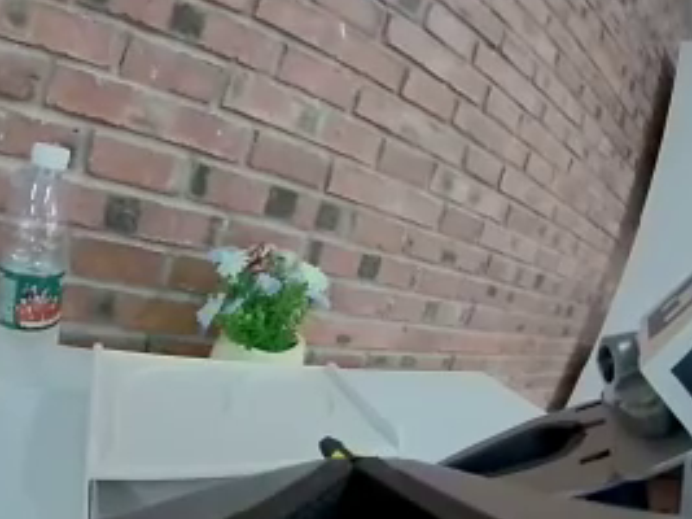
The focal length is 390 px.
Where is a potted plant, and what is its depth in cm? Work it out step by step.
Location: (270, 291)
Opposite edges: (207, 298), (313, 308)
Span in pixels = sqrt((313 - 207)**2 + (308 - 298)**2) = 106 px
Real span ~ 11.6 cm
Distance from the camera = focal length * real span / span in pixels = 390 * 11.6 / 106 = 42.7 cm
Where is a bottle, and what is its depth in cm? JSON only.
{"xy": [34, 258], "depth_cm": 29.2}
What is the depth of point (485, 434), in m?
0.534
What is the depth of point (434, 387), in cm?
66.4
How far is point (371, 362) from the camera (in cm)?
69.6
